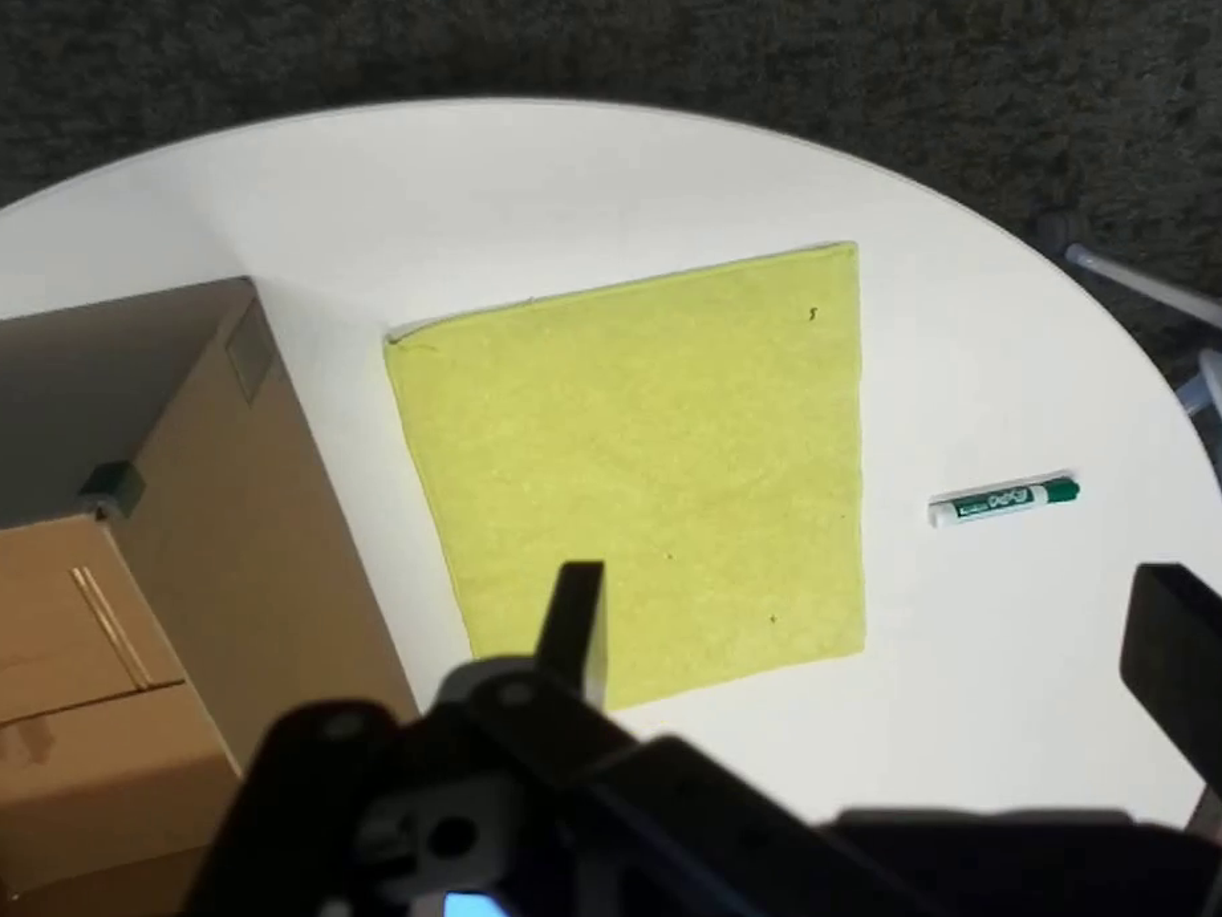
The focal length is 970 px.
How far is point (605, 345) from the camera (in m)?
0.645
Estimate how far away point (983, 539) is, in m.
0.785
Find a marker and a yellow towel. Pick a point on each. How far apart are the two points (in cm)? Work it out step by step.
Marker: at (1003, 499), depth ≈ 76.0 cm
Yellow towel: at (632, 413), depth ≈ 67.2 cm
Gap in the image plane ≈ 29.2 cm
Depth gap = 76.0 - 67.2 = 8.8 cm
Distance = √(gap in the image plane² + depth gap²) = √(29.2² + 8.8²) = 30.5 cm
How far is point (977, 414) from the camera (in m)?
0.725
